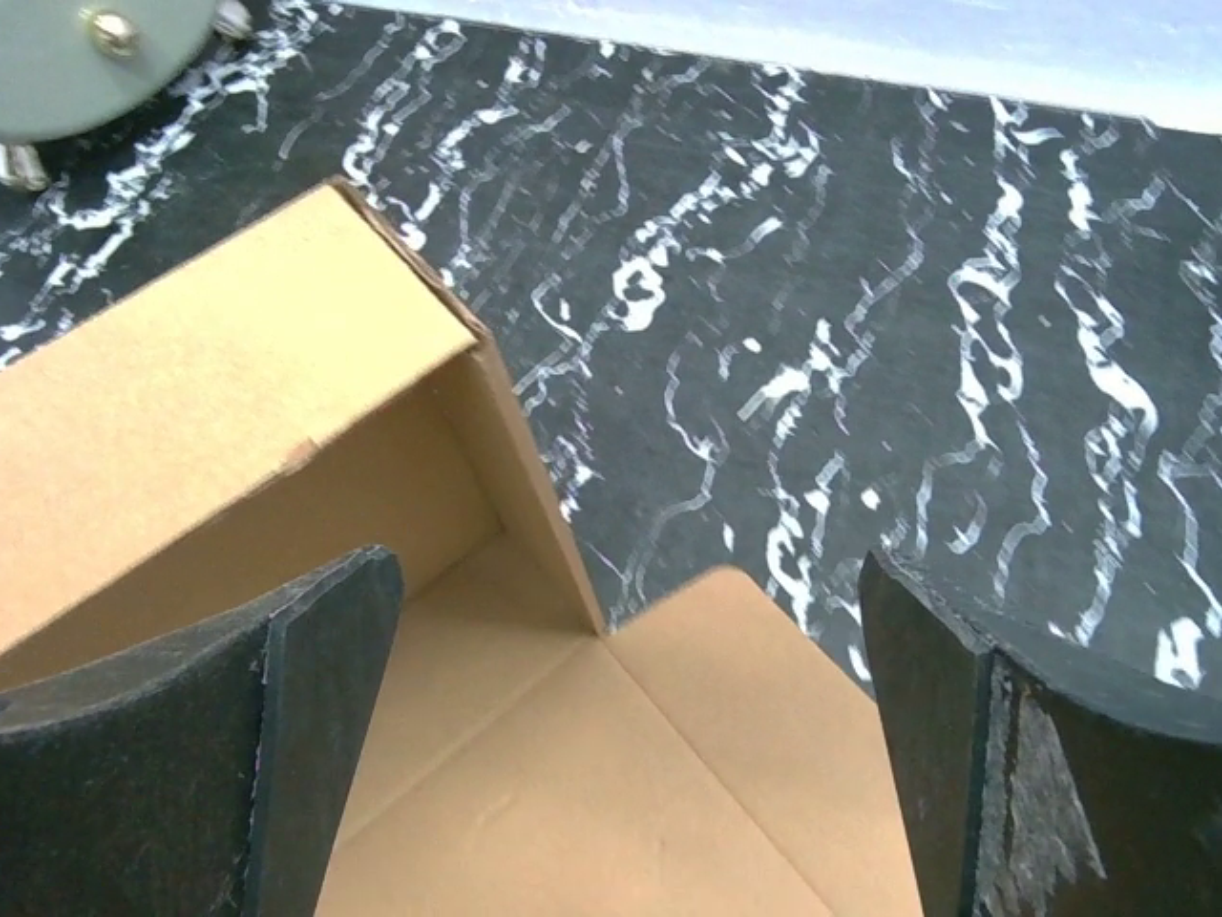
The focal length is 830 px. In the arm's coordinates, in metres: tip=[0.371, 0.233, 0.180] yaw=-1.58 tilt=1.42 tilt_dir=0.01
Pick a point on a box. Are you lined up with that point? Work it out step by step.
Box: at (270, 421)
Spot straight below the gripper: (688, 760)
Gap right in the picture ≈ -0.062 m
Gap up in the picture ≈ 0.023 m
Picture right, in the arm's axes = (cos(yaw), sin(yaw)) = (cos(-1.58), sin(-1.58)) = (-0.009, -1.000)
Picture up, in the arm's axes = (-sin(yaw), cos(yaw)) = (1.000, -0.009)
Move = gap right * picture right + gap up * picture up = -0.062 * (-0.009, -1.000) + 0.023 * (1.000, -0.009) = (0.024, 0.062) m
Goal = tip + move = (0.371, 0.233) + (0.024, 0.062) = (0.395, 0.295) m
Distance to move = sqrt(0.024^2 + 0.062^2) = 0.066 m
Lined up (within 0.02 m)? 0.066 >= 0.02, so no
